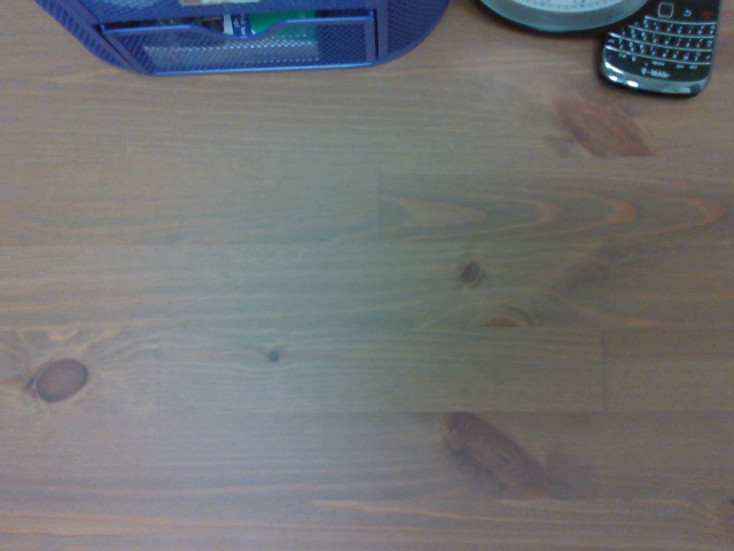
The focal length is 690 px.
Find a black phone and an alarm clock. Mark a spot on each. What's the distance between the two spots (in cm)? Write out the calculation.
Black phone: pixel (658, 52), depth ≈ 39.6 cm
Alarm clock: pixel (548, 20), depth ≈ 39.2 cm
Difference across the image ≈ 6.5 cm
Depth difference = 39.6 − 39.2 = 0.4 cm
Distance = √(difference across the image² + depth difference²) = √(6.5² + 0.4²) = 6.5 cm
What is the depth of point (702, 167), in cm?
40.2
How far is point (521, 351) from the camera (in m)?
0.394
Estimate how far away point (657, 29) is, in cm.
39.5
